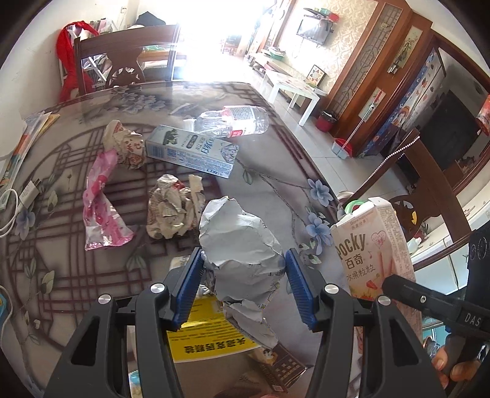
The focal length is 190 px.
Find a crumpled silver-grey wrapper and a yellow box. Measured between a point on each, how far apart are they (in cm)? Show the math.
Crumpled silver-grey wrapper: pixel (242, 251), depth ≈ 10.6 cm
Yellow box: pixel (208, 331), depth ≈ 14.1 cm
Offset across the image ≈ 9.2 cm
Depth offset = 14.1 - 10.6 = 3.5 cm
Distance = √(offset across the image² + depth offset²) = √(9.2² + 3.5²) = 9.8 cm
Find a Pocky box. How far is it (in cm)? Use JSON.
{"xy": [371, 248], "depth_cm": 14.1}
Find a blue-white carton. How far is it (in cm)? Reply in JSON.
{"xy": [190, 150], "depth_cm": 26.9}
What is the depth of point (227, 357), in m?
0.17
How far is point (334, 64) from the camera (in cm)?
185.4
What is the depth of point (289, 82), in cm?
173.9
